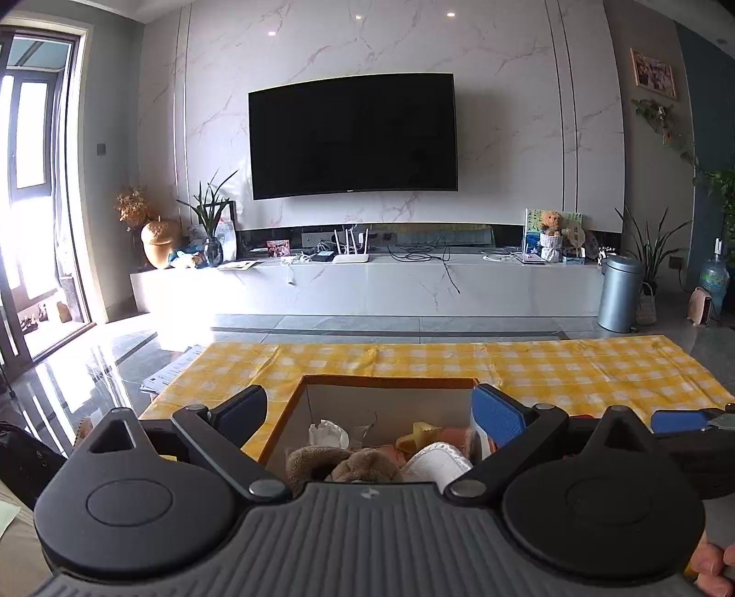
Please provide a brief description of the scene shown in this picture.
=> A gripper faces an open box of assorted items on a table with a yellow and white checked cloth, in a living room with a wall-mounted television above a long white cabinet.
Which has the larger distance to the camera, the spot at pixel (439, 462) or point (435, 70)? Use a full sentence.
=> Measured from the camera, the farther of the spot at pixel (439, 462) and point (435, 70) is point (435, 70).
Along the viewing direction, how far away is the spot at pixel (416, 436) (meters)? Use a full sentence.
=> The depth of the spot at pixel (416, 436) is 0.38 metres.
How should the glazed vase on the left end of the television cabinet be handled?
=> Gently, with both hands.
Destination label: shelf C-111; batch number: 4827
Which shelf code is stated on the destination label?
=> The stated shelf code is C-111.
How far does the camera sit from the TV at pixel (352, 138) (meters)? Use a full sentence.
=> From the viewpoint of this photo, the TV at pixel (352, 138) is 1.72 metres away.
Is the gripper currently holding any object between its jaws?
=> No object can be seen held between the gripper's jaws.
